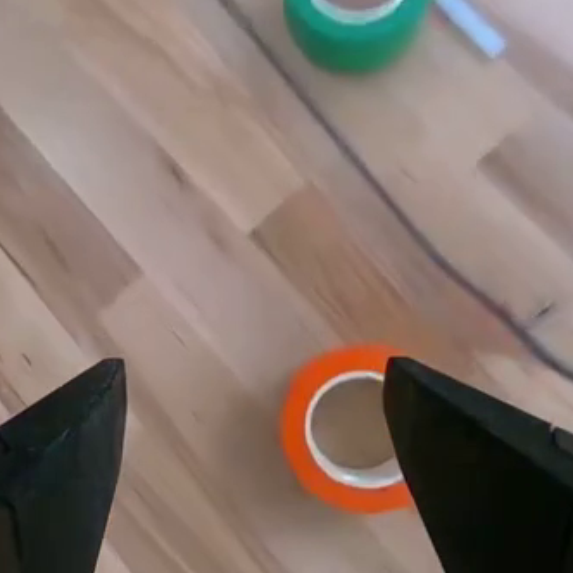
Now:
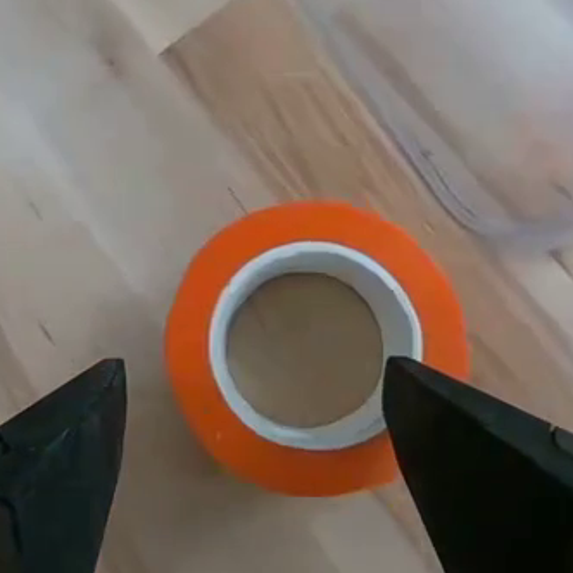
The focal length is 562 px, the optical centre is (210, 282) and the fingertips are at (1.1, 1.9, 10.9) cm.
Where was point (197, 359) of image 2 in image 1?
[298, 433]
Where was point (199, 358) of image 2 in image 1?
[299, 432]
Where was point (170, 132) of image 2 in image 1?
[259, 286]
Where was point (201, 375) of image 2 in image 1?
[300, 445]
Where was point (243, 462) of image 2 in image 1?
[327, 495]
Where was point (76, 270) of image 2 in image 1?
[209, 376]
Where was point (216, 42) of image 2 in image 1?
[282, 225]
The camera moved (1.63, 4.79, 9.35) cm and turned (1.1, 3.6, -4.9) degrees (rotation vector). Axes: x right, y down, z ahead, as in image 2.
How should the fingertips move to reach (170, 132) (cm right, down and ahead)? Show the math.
Same point in image 1: (259, 286)
Lens distortion: small
Corrected for the turn = (259, 286) rotated by (-1.1, -3.6, 4.9) degrees = (223, 299)
Disparity in y = 299 - 132 = 167 px
Pixels from centre = 299 - 282 = 17 px
Depth = (focal length * move down - pixels from centre * move ahead) / disparity = (562 * 4.79 - 17 * 9.35) / 167 = (2691.98 - 158.95) / 167 = 2533.03 / 167 = 15.2 cm
Right of the camera = (x - centre x) * depth / focal length = (170 - 210) * 15.2 / 562 = -1.1 cm
Down from the camera = (y - centre y) * depth / focal length = (132 - 282) * 15.2 / 562 = -4.1 cm
From the fingertips = (right, down, depth) - fingertips = (-1.1, -4.1, 15.2) - (1.1, 1.9, 10.9) = (-2.2, -6.0, 4.3) cm
Between the fingers? no
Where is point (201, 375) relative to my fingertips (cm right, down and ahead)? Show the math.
Same point in image 1: (300, 445)
Lens distortion: small
Corrected for the turn = (300, 445) rotated by (-1.1, -3.6, 4.9) degrees = (250, 461)
Disparity in y = 461 - 375 = 86 px
Pixels from centre = 461 - 282 = 179 px
Depth = (focal length * move down - pixels from centre * move ahead) / disparity = (562 * 4.79 - 179 * 9.35) / 86 = (2691.98 - 1673.65) / 86 = 1018.33 / 86 = 11.8 cm
Right of the camera = (x - centre x) * depth / focal length = (201 - 210) * 11.8 / 562 = -0.2 cm
Down from the camera = (y - centre y) * depth / focal length = (375 - 282) * 11.8 / 562 = 2.0 cm
From the fingertips = (right, down, depth) - fingertips = (-0.2, 2.0, 11.8) - (1.1, 1.9, 10.9) = (-1.3, 0.1, 0.9) cm
Between the fingers? maybe
